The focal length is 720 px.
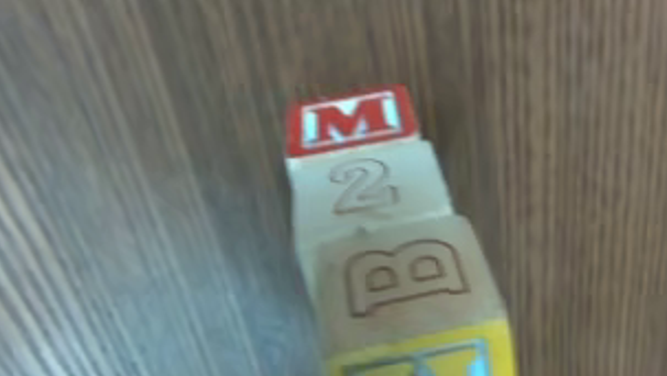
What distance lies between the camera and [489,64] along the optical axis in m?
0.182

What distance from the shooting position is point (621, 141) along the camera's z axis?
0.640 ft

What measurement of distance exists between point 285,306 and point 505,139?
8.2 centimetres

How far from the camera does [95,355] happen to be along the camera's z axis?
0.734ft

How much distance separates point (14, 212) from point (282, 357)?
90mm

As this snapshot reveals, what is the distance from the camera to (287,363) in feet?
0.752

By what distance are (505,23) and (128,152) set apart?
10.1 centimetres

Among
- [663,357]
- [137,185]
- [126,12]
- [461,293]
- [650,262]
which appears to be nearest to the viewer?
[461,293]

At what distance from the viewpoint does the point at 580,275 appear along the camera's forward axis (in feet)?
0.713

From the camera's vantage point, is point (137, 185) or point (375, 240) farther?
point (137, 185)

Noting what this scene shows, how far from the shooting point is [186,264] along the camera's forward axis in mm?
208

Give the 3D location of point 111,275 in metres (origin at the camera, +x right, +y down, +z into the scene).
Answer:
(-0.064, 0.026, 0.209)

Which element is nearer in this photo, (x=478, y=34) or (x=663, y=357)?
(x=478, y=34)

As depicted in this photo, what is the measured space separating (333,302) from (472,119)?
87 mm

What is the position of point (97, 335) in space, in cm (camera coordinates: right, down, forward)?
(-7.2, 4.6, 22.0)

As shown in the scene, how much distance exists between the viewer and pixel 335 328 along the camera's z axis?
114 mm

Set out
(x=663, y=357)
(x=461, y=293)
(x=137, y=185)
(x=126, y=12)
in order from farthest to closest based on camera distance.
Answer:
(x=663, y=357)
(x=137, y=185)
(x=126, y=12)
(x=461, y=293)

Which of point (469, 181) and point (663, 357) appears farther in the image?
point (663, 357)

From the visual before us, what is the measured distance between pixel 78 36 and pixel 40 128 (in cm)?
2.7

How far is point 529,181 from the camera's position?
200 mm

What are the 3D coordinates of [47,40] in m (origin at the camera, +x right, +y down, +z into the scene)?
(-0.067, -0.034, 0.175)

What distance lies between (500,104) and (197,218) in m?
0.088

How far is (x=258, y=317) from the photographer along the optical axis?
0.219 m
